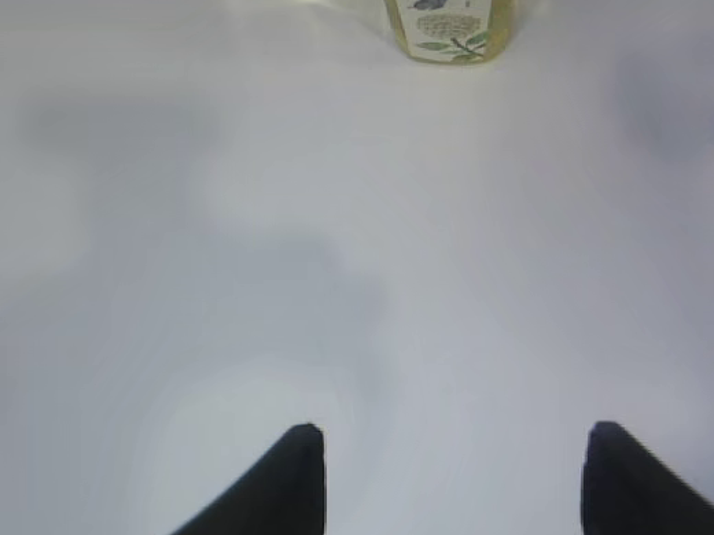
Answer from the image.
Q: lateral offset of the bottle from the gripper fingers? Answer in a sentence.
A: Measured sideways from the fingers, the position of the bottle is 0.4 centimeters right.
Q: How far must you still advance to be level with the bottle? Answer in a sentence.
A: The approach depth from the fingertips to the bottle is about 22.4 centimeters.
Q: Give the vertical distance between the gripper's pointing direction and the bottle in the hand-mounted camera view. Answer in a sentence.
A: In the wrist camera image, the vertical offset of the bottle from the gripper's pointing line is 7.5 centimeters up.
